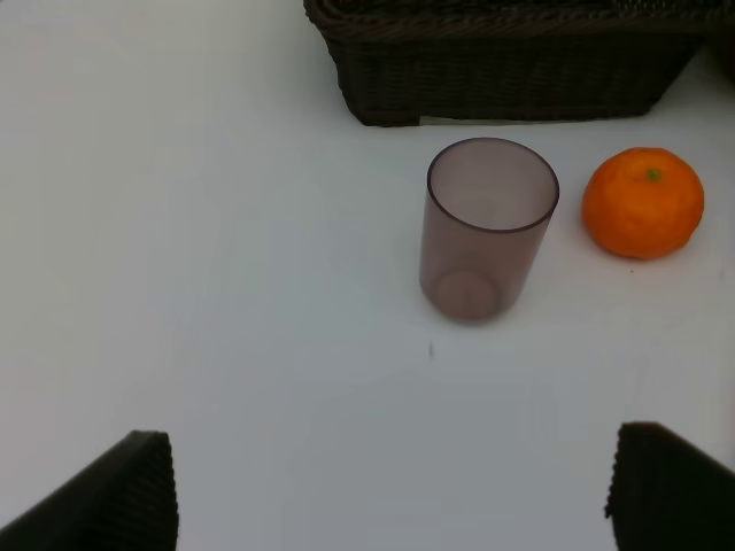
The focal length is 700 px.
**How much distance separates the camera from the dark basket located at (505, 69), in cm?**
about 48.1 cm

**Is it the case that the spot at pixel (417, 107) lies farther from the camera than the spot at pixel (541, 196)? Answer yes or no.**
yes

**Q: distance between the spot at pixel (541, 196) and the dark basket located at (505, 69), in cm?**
about 14.6 cm

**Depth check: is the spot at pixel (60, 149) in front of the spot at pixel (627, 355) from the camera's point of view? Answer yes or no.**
no

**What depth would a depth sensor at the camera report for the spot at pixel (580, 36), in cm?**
about 45.7 cm

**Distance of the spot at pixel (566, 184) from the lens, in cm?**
about 49.6 cm

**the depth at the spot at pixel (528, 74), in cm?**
about 48.5 cm

